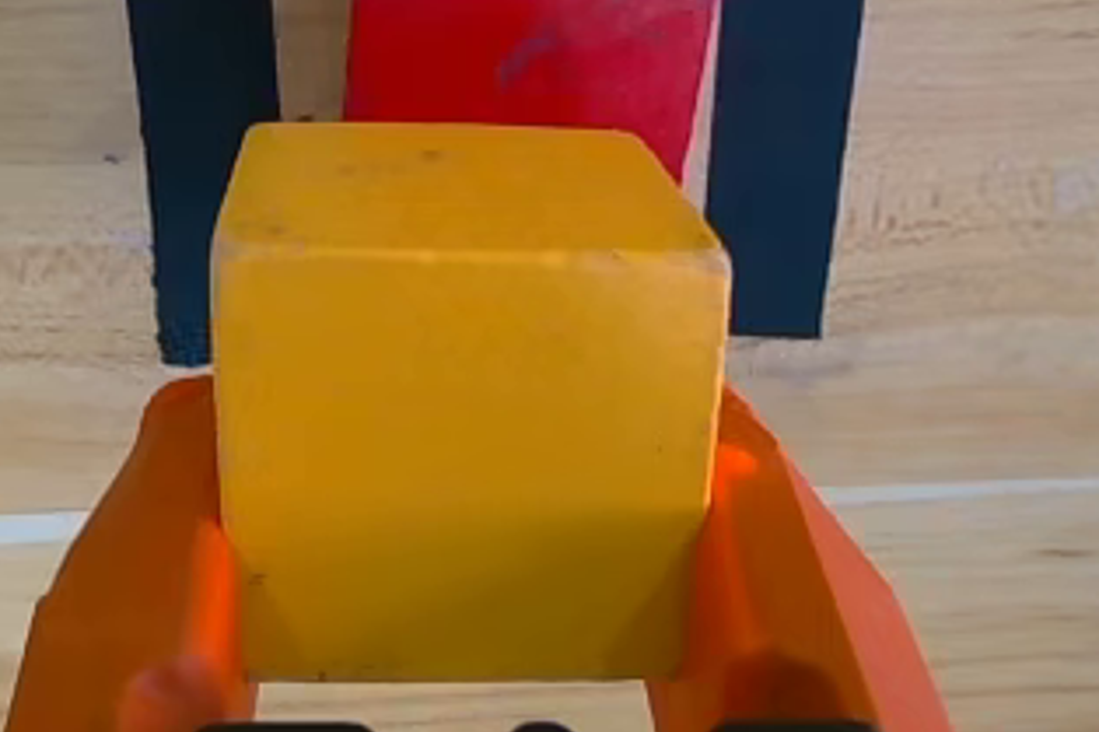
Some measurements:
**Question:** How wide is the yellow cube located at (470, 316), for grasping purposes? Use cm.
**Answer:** 4.2 centimeters

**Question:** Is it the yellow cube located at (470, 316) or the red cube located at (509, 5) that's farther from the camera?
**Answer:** the red cube

